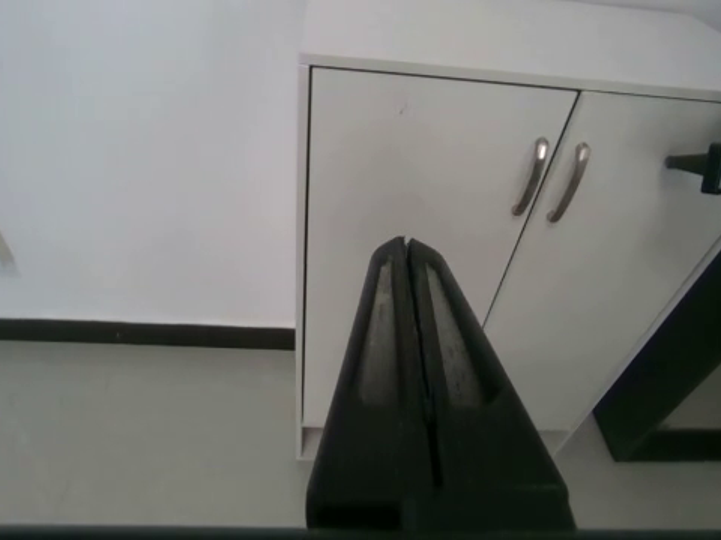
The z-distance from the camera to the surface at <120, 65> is 67.2 cm.
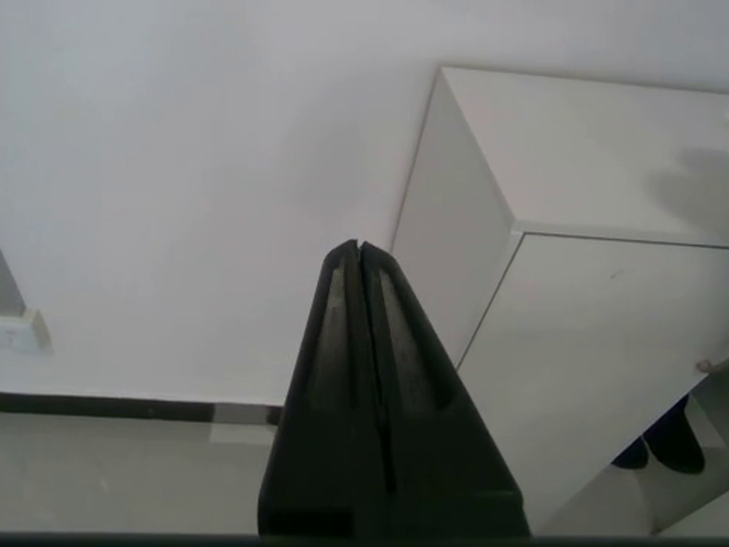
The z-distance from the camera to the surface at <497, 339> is 38.4 cm.
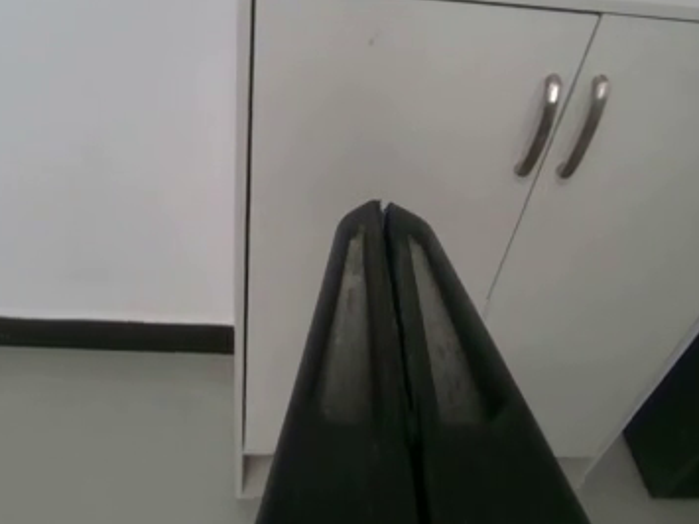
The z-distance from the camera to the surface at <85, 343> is 103.4 cm.
